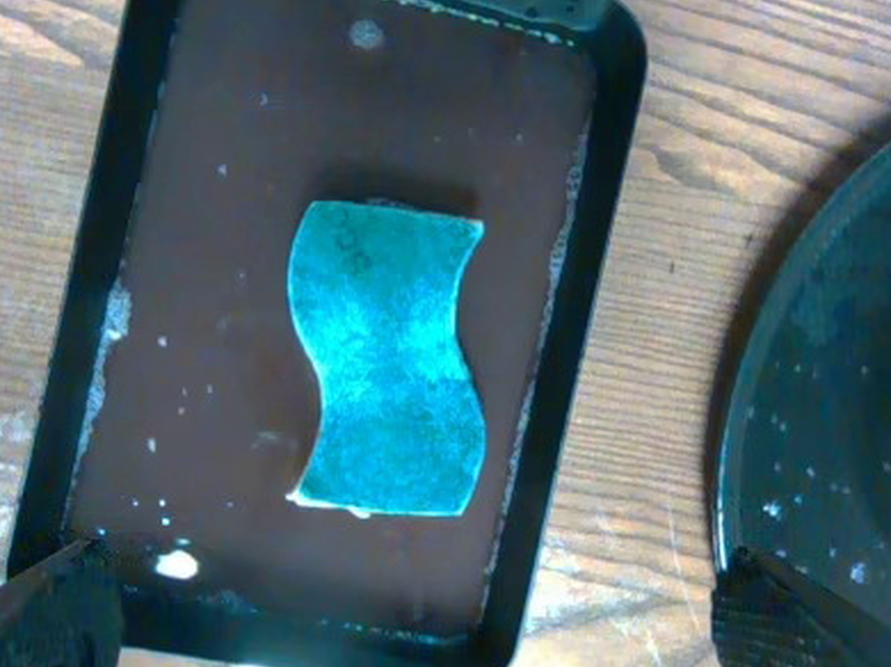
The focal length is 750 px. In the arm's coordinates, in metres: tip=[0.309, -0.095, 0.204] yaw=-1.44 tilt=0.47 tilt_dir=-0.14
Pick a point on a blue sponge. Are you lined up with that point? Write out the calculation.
Blue sponge: pixel (387, 357)
Where the gripper would land: (344, 400)
Gap right in the image ≈ 0.015 m
Gap up in the image ≈ 0.018 m
Image right, in the arm's axes = (cos(yaw), sin(yaw)) = (cos(-1.44), sin(-1.44)) = (0.130, -0.991)
Image up, in the arm's axes = (-sin(yaw), cos(yaw)) = (0.991, 0.130)
Move = gap right × image right + gap up × image up = 0.015 × (0.130, -0.991) + 0.018 × (0.991, 0.130) = (0.020, -0.013) m
Target = tip + move = (0.309, -0.095) + (0.020, -0.013) = (0.329, -0.108) m
Distance to move = √(0.020² + (-0.013)²) = 0.024 m
Lined up (within 0.02 m)? 0.024 ≥ 0.02, so no
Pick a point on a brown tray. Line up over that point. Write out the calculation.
Brown tray: pixel (231, 161)
Where the gripper would land: (344, 400)
Gap right in the image ≈ -0.047 m
Gap up in the image ≈ 0.096 m
Image right, in the arm's axes = (cos(yaw), sin(yaw)) = (cos(-1.44), sin(-1.44)) = (0.130, -0.991)
Image up, in the arm's axes = (-sin(yaw), cos(yaw)) = (0.991, 0.130)
Move = gap right × image right + gap up × image up = -0.047 × (0.130, -0.991) + 0.096 × (0.991, 0.130) = (0.089, 0.059) m
Target = tip + move = (0.309, -0.095) + (0.089, 0.059) = (0.398, -0.036) m
Distance to move = √(0.089² + 0.059²) = 0.107 m
Lined up to begin with (within 0.02 m)? 0.107 ≥ 0.02, so no
